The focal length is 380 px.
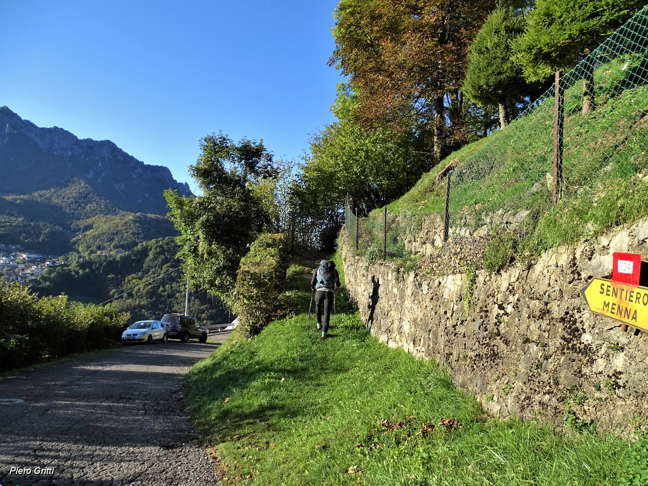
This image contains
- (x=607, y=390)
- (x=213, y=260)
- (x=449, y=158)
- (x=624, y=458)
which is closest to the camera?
(x=624, y=458)

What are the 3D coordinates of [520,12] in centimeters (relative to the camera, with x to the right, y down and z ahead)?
(846, -990, 1643)

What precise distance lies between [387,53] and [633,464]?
1780 centimetres

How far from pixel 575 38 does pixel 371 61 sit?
1157 cm

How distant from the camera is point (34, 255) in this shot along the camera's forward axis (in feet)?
231

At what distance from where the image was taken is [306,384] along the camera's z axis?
23.3ft

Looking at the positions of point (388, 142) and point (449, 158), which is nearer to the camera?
point (449, 158)

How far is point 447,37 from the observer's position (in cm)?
1774

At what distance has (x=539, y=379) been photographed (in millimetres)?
3557

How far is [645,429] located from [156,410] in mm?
7544

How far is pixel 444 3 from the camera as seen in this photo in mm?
16682

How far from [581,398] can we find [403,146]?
1798cm

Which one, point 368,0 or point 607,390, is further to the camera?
point 368,0

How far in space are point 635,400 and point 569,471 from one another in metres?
0.70

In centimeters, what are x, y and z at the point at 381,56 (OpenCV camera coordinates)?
(277, -894, 1828)

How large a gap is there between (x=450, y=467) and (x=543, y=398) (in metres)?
1.06

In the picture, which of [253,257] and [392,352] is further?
[253,257]

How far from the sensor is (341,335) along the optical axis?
30.6 ft

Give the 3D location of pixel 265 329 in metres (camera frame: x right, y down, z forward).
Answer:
(-1.81, 2.67, 11.59)

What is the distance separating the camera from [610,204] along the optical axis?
318 centimetres

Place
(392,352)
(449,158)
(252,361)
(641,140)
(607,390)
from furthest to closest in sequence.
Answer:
(449,158) → (252,361) → (392,352) → (641,140) → (607,390)

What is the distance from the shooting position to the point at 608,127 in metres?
3.87

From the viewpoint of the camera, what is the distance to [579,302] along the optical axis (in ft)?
11.0
